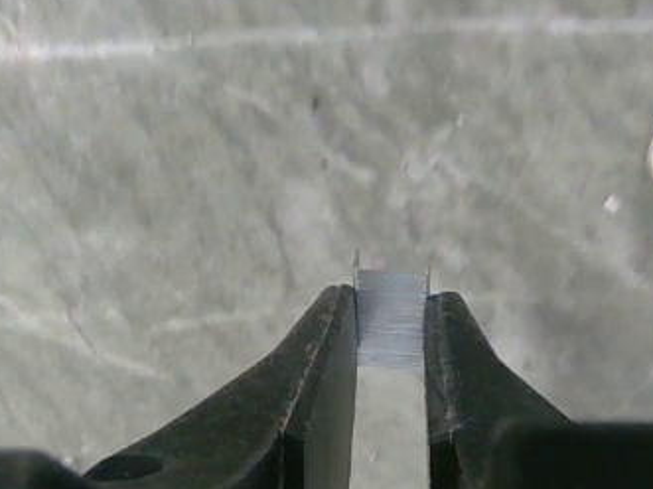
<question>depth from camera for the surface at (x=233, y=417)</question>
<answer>about 91 mm</answer>
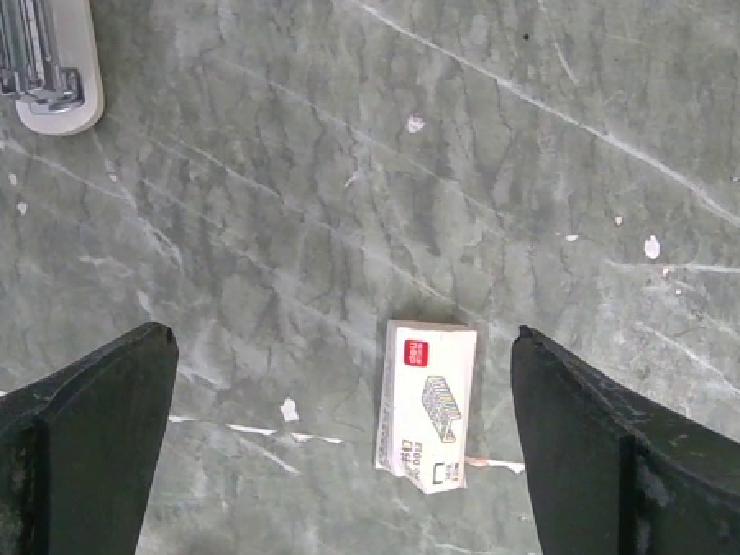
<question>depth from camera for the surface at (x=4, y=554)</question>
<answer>about 82 mm</answer>
